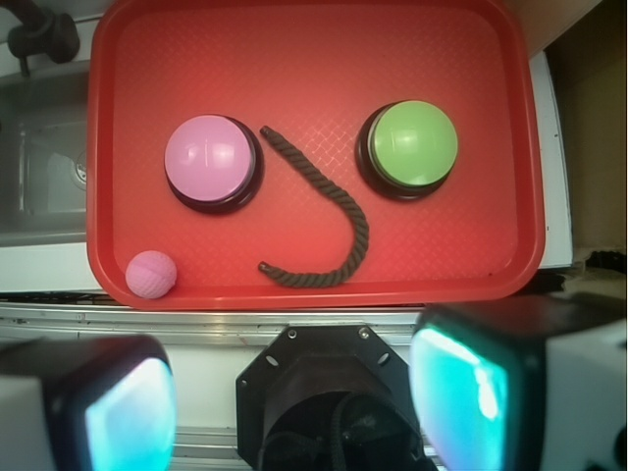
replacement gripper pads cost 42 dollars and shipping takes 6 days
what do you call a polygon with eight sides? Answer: a polygon with eight sides is called an octagon.
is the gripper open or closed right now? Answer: the gripper is open, with its two fingers spread well apart.
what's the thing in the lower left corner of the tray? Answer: it's a small pink ball.
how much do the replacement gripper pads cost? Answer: they cost 42 dollars.
Calculate the distance from the red tray at column 315, row 60 to the light green button at column 412, row 143. Round it. Answer: Approx. 0.13 metres.
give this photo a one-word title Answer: tabletop
For this image, determine the depth of the surface at column 191, row 271. Round it. Answer: Approx. 0.29 metres.
